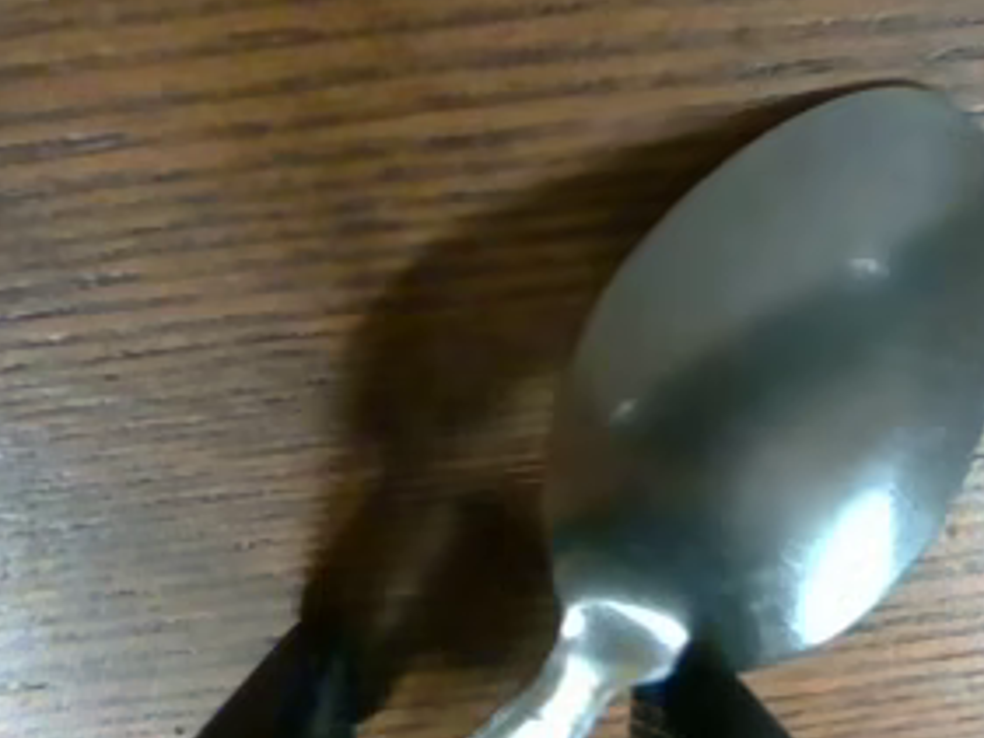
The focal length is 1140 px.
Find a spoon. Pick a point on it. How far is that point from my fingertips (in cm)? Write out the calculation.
Where the fingertips would meet: at (490, 677), depth ≈ 9.5 cm
Spoon: at (789, 355), depth ≈ 8.0 cm
Forward = object depth - fingertip depth = 8.0 - 9.5 = -1.5 cm
Right of the fingertips ≈ 2.1 cm
Down from the fingertips ≈ -2.8 cm
Total distance = √(forward² + right² + down²) = √((-1.5)² + 2.1² + (-2.8)²) = 3.8 cm
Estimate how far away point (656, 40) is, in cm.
8.0
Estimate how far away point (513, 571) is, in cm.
9.6
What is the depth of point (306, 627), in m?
0.090
